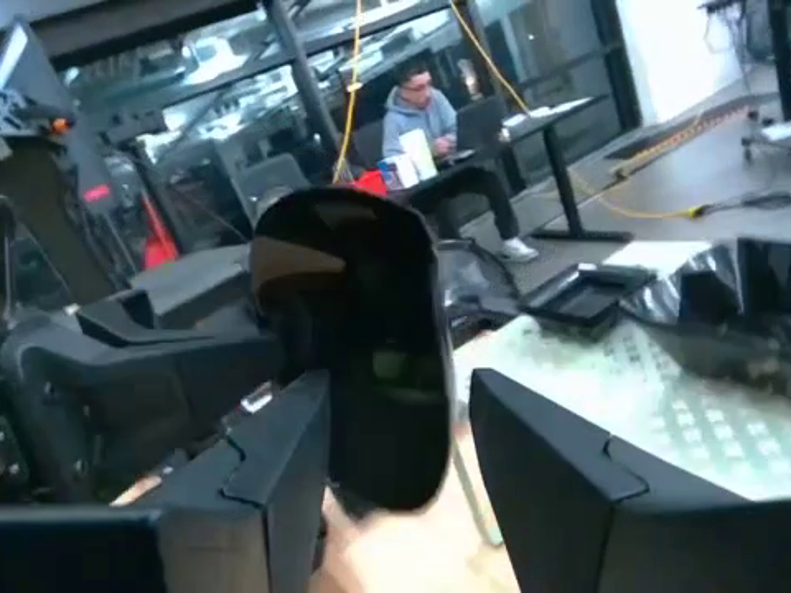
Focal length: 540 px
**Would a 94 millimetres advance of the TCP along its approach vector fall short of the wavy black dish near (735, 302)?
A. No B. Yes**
B

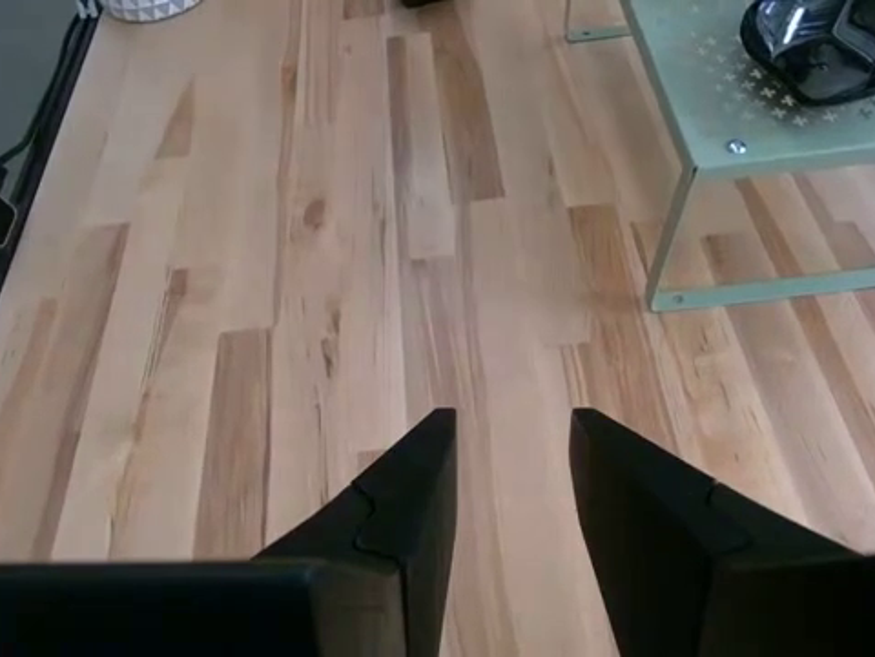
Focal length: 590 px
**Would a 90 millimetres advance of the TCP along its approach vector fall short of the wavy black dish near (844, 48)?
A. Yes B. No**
A

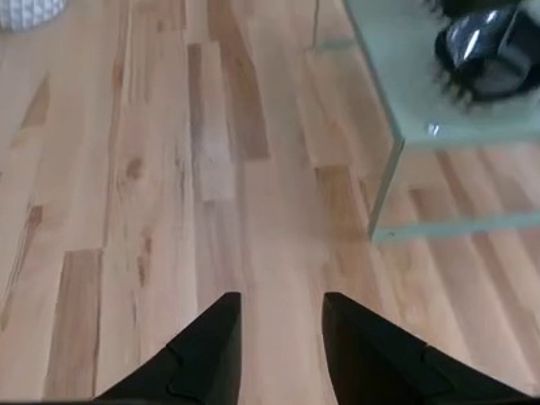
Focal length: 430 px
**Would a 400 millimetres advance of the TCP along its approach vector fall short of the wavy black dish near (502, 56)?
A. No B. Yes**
A

